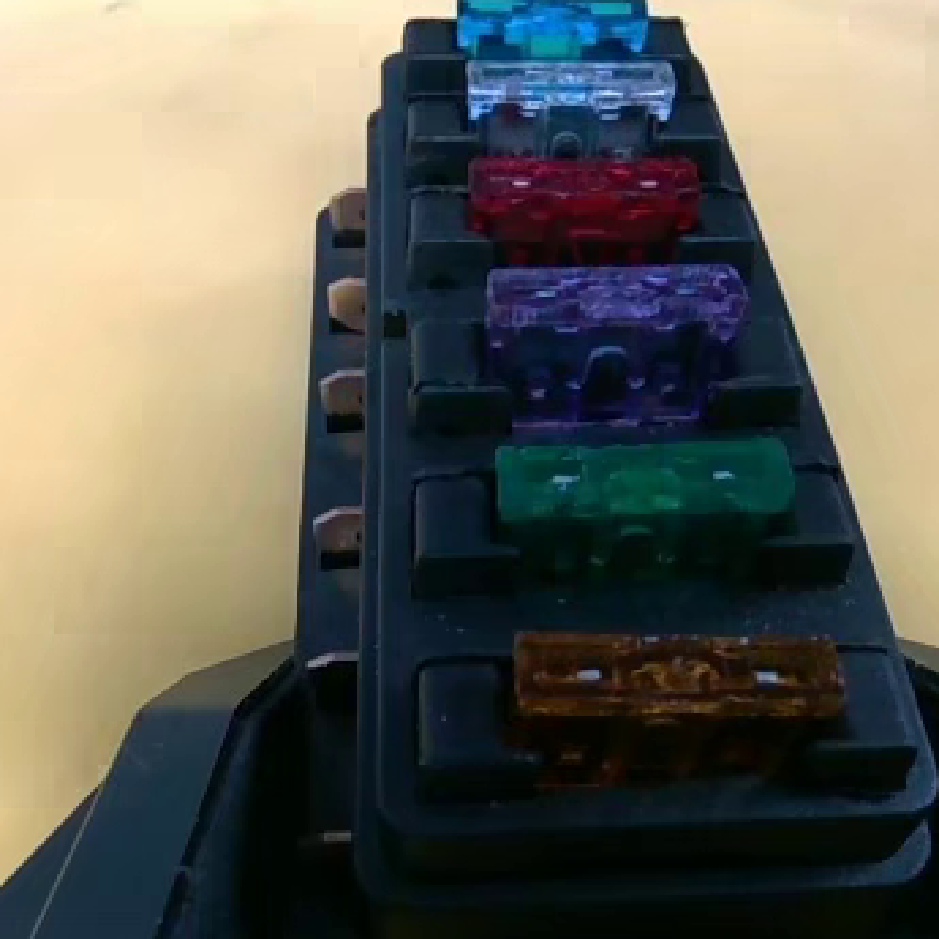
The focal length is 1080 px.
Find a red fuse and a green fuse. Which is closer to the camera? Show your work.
Red fuse: pixel (553, 210), depth ~ 10.2 cm
Green fuse: pixel (589, 510), depth ~ 7.6 cm
Comparison: 7.6 < 10.2
Closer to the camera: green fuse
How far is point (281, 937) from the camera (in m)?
0.08
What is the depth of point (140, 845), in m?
0.06
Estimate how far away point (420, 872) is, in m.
0.07
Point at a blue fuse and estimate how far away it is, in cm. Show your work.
Location: (529, 25)
Opposite edges: (457, 23), (645, 29)
Size in pixels = sqrt((645 - 457)**2 + (29 - 23)**2) = 188 px
Actual size ~ 2.2 cm
Depth = focal length * actual size / size in pixels = 1080 * 2.2 / 188 = 12.6 cm
